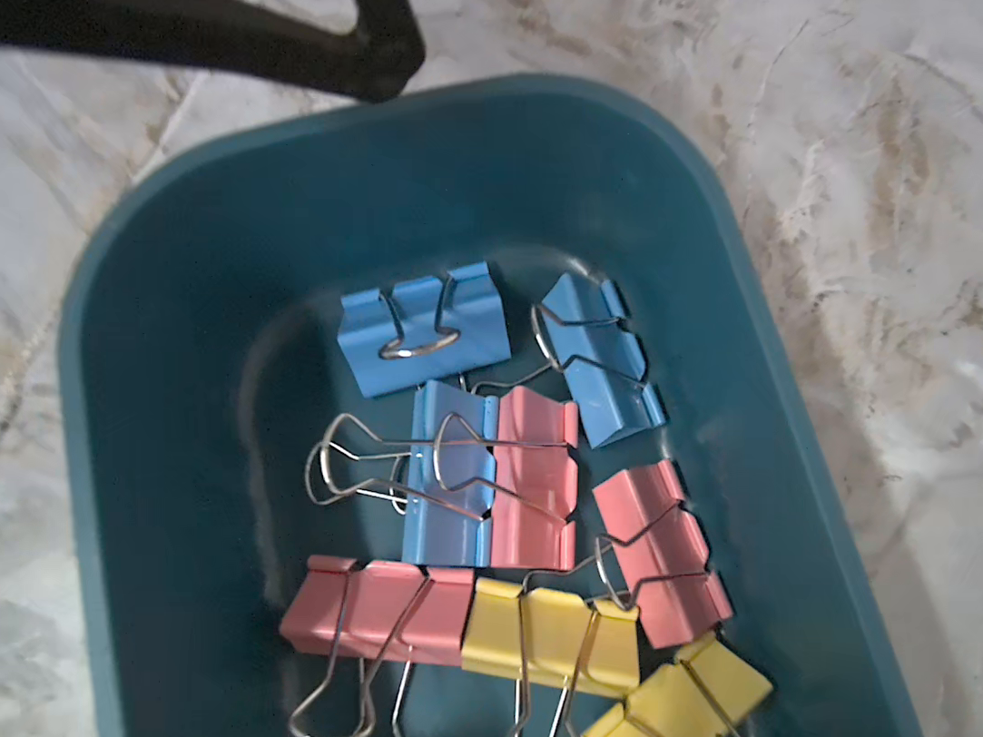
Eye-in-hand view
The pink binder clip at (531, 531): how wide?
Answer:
1.0 inches
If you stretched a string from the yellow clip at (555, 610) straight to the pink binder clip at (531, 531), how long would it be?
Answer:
0.9 inches
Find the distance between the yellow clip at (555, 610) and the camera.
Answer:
7.3 inches
